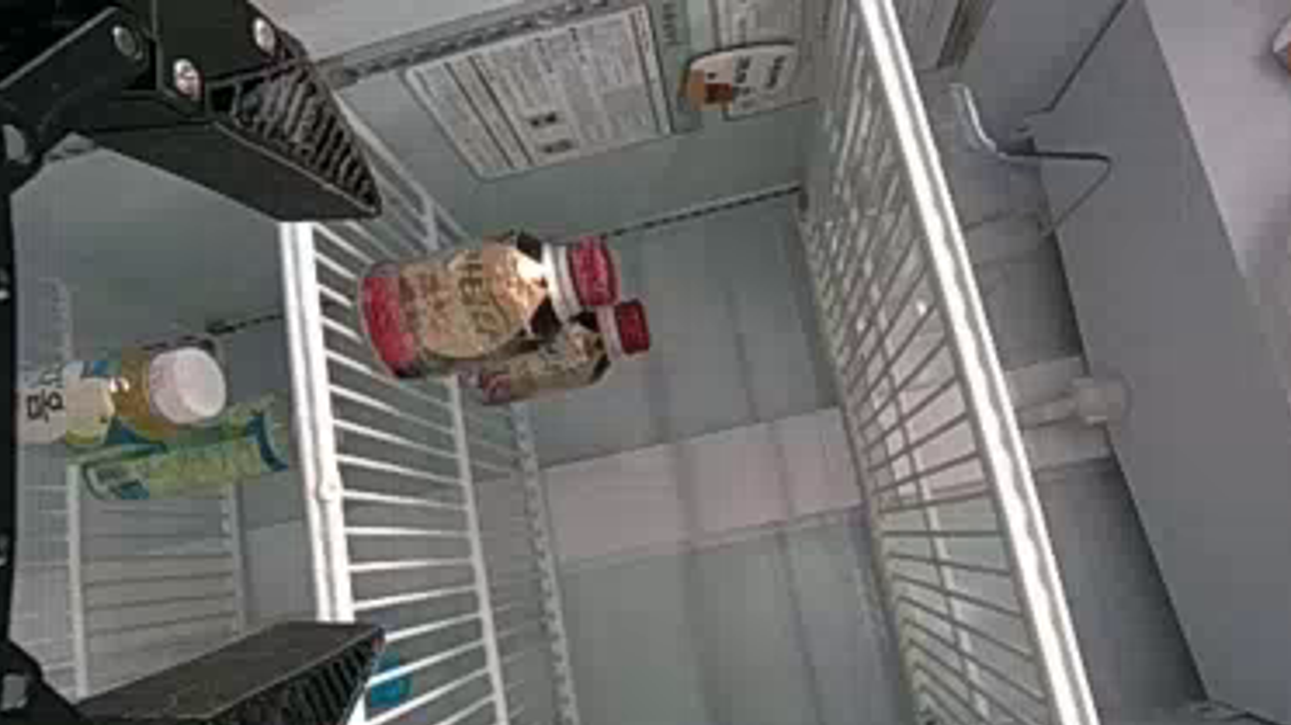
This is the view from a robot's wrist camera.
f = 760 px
Checking: how far is the bottle seen at (463, 306) from my camera right now (m)?
around 0.379 m
Is the bottle seen at (463, 306) small enough across to fit a 0.14 m opening?
yep
In the real world, how long is the bottle seen at (463, 306) (m)?
around 0.132 m
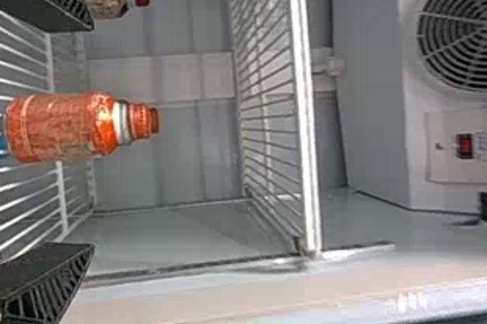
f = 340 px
Checking: how far is the bottle seen at (66, 126) from my camera right now (m)?
around 0.317 m
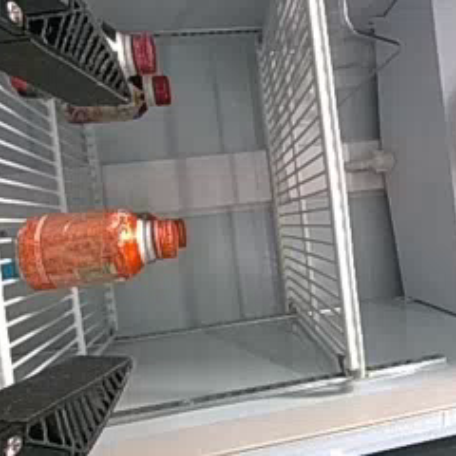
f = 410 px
Checking: how far is the bottle seen at (94, 247) from my camera right now (m)?
around 0.353 m
